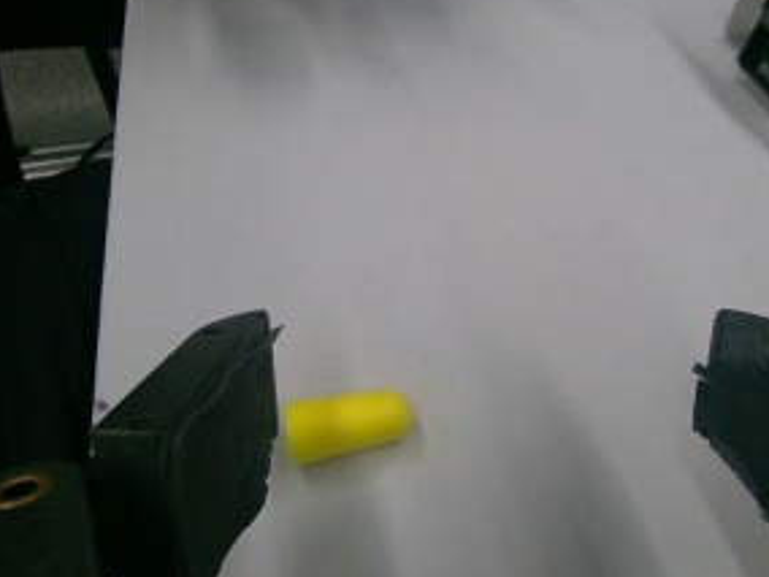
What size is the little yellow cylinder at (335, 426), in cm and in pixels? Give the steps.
Physical size ≈ 2.3 cm
Edges: (289, 433), (409, 416)
Apparent size = sqrt((409 - 289)^2 + (433 - 416)^2) = 121 px
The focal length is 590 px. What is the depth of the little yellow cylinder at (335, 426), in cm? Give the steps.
Distance from the camera = focal length * physical size / apparent size = 590 * 2.3 / 121 = 11.2 cm
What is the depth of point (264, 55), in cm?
20.6
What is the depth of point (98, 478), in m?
0.060
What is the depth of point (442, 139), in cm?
18.1
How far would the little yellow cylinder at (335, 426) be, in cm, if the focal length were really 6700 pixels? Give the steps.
Distance from the camera = focal length * physical size / apparent size = 6700 * 2.3 / 121 = 127.4 cm
